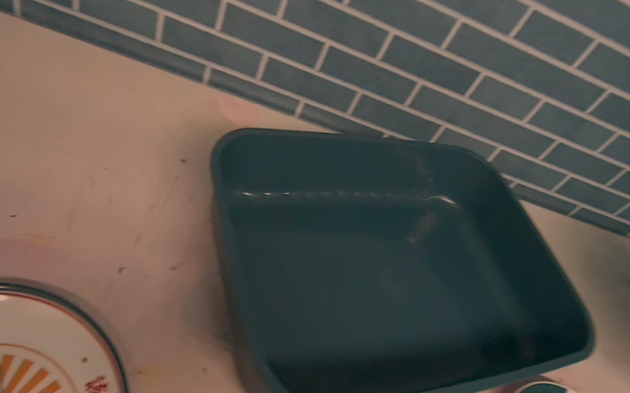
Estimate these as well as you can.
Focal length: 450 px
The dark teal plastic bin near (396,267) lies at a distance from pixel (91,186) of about 30.5 cm.
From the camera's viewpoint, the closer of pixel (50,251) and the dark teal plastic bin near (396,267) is pixel (50,251).
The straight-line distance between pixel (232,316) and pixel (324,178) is 18.6 cm.
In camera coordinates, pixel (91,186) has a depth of 40.5 cm.
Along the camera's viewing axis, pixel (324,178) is 48.9 cm out.
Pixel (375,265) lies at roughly 46.6 cm from the camera.
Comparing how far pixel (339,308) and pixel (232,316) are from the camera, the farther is pixel (339,308).
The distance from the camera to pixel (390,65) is 56.1 cm.
